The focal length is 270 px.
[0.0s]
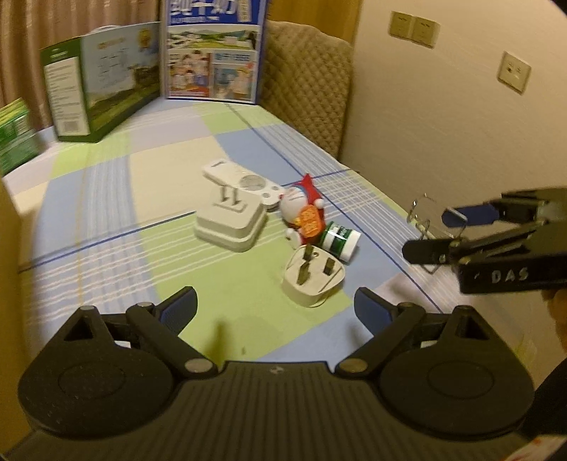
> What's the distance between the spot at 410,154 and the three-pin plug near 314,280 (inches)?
approximately 28.6 in
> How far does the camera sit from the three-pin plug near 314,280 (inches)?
approximately 8.4 in
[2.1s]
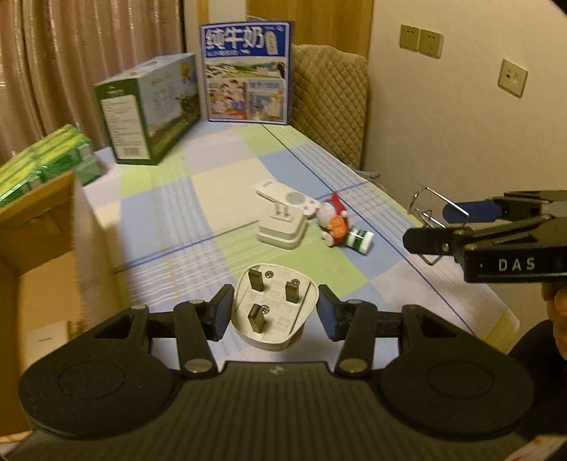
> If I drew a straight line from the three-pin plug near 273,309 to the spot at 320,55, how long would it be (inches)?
approximately 31.8 in
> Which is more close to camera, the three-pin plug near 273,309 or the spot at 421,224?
the three-pin plug near 273,309
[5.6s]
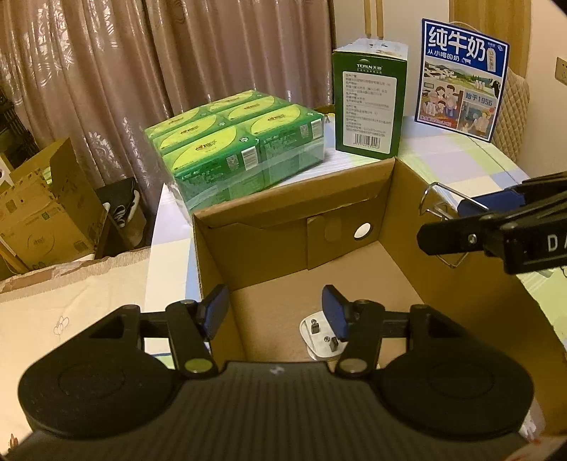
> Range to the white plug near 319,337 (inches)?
approximately 9.2 in
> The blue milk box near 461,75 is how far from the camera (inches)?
approximately 17.0 in
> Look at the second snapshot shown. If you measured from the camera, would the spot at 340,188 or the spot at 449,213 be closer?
the spot at 449,213
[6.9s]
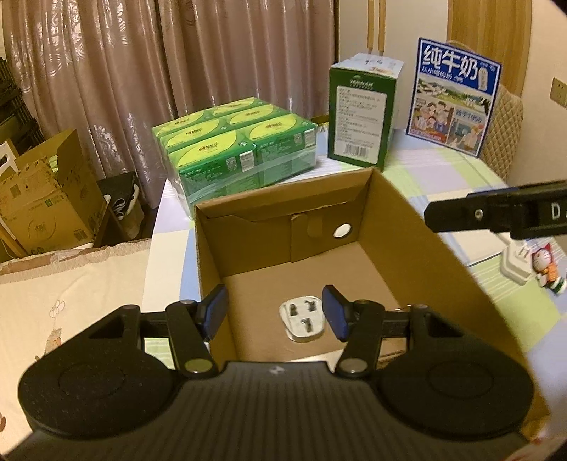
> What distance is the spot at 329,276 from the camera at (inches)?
approximately 13.4 in
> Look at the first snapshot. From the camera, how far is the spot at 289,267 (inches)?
approximately 8.7 in
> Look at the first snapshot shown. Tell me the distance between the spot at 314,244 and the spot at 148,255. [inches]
approximately 6.4 in
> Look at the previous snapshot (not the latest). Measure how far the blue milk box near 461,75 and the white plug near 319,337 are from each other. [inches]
approximately 25.1 in
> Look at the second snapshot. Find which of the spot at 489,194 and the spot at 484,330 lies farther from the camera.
the spot at 489,194
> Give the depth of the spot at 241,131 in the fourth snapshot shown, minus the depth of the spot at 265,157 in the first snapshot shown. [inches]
2.5 in
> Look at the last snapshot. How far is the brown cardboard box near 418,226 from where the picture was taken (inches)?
approximately 9.4 in
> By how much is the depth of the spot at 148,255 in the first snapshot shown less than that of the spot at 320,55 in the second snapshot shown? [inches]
18.0 in
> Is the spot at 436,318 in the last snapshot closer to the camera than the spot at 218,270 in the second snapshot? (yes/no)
yes
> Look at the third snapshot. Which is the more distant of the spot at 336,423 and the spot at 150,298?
the spot at 150,298
